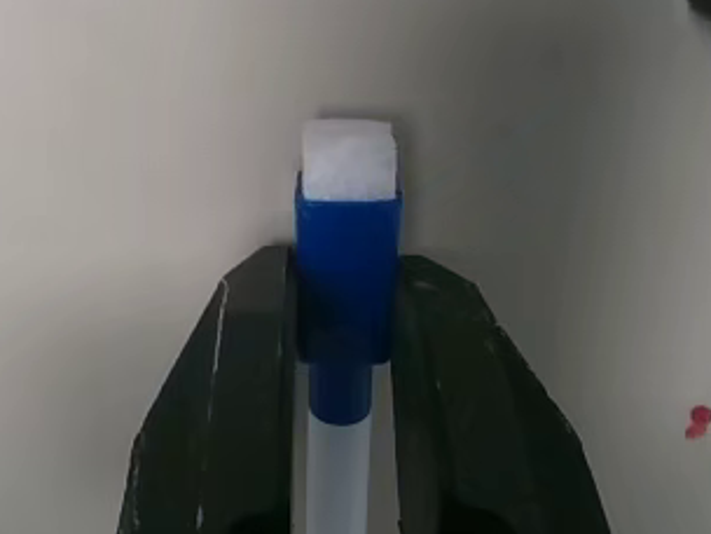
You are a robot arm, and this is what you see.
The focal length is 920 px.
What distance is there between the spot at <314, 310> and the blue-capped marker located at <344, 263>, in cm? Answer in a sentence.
The actual distance between the spot at <314, 310> and the blue-capped marker located at <344, 263> is close to 0.8 cm.

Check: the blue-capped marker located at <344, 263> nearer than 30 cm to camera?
Yes.

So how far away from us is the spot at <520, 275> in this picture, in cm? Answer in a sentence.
The camera sees the spot at <520, 275> at a depth of 13.2 cm.

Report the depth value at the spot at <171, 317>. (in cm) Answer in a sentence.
Measured from the camera, the spot at <171, 317> is 12.4 cm away.

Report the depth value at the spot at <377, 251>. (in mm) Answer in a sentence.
In camera coordinates, the spot at <377, 251> has a depth of 115 mm.

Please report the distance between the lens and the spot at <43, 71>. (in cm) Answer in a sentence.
The spot at <43, 71> appears at a camera distance of 10.6 cm.

